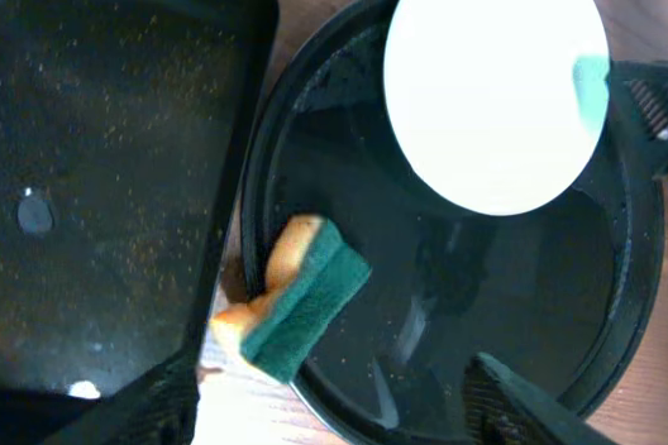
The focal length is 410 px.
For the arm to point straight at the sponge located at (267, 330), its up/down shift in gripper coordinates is 7cm down.
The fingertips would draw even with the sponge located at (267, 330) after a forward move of 10cm.
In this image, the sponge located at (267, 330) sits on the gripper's left.
